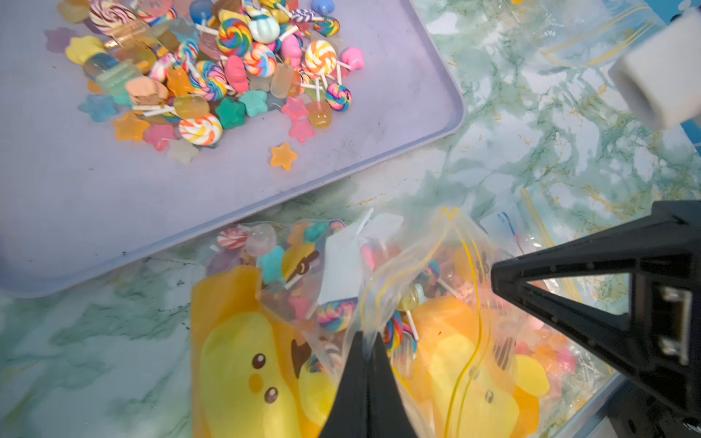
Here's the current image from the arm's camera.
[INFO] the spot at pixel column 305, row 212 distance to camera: 209 millimeters
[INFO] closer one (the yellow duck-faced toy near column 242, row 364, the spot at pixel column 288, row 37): the yellow duck-faced toy near column 242, row 364
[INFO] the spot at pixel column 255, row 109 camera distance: 207 millimeters
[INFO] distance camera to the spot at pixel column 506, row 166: 270 millimeters
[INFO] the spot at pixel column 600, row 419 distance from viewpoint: 225 millimeters
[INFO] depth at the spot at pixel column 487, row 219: 240 millimeters
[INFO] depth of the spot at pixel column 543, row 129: 297 millimeters
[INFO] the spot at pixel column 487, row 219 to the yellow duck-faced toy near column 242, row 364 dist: 228 millimeters
